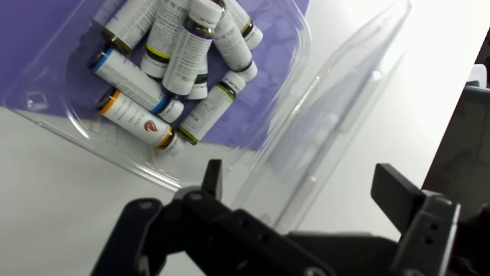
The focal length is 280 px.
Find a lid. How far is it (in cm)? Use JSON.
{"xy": [154, 67], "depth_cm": 22.6}
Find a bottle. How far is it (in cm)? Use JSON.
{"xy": [198, 123], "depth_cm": 25.9}
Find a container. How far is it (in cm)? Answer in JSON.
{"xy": [280, 161], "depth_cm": 35.3}
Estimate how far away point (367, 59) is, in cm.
37.5
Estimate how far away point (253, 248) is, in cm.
8.1
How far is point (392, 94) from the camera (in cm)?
42.4
